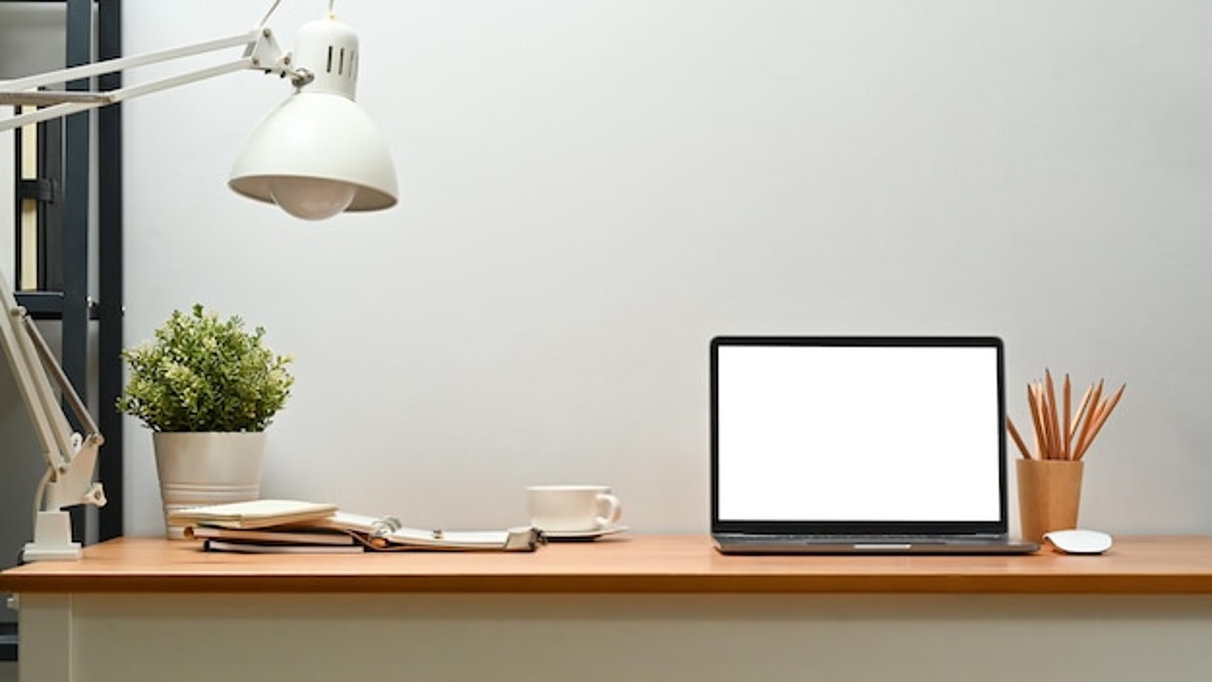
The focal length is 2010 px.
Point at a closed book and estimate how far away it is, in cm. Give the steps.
Location: (272, 535)
Edge pixels: (186, 531), (357, 541)
Size in pixels = √((357 − 186)² + (541 − 531)²) = 171 px
Real size ≈ 17.3 cm
Depth = focal length × real size ÷ size in pixels = 2010 × 17.3 ÷ 171 = 203.4 cm
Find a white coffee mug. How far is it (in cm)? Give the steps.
Location: (572, 508)
Edge pixels: (527, 506), (622, 510)
Size in pixels = √((622 − 527)² + (510 − 506)²) = 95 px
Real size ≈ 10.1 cm
Depth = focal length × real size ÷ size in pixels = 2010 × 10.1 ÷ 95 = 213.7 cm
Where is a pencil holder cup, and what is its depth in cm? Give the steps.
Location: (1048, 495)
Edge pixels: (1038, 541), (1056, 460)
Size in pixels = √((1056 − 1038)² + (541 − 460)²) = 83 px
Real size ≈ 8.9 cm
Depth = focal length × real size ÷ size in pixels = 2010 × 8.9 ÷ 83 = 215.5 cm
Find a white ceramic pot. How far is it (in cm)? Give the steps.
Location: (208, 469)
Edge pixels: (161, 481), (264, 454)
Size in pixels = √((264 − 161)² + (481 − 454)²) = 106 px
Real size ≈ 11.4 cm
Depth = focal length × real size ÷ size in pixels = 2010 × 11.4 ÷ 106 = 216.2 cm
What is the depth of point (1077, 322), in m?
2.322
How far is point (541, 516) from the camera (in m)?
2.152
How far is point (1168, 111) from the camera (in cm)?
233.6
